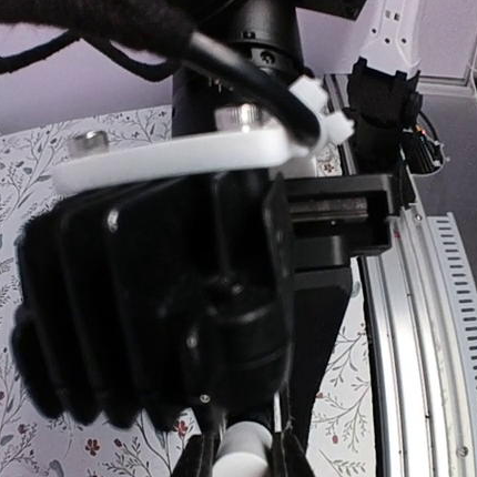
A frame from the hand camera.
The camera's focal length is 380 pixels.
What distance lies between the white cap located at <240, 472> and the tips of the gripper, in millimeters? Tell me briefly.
The white cap located at <240, 472> is located 18 mm from the end effector's fingertips.
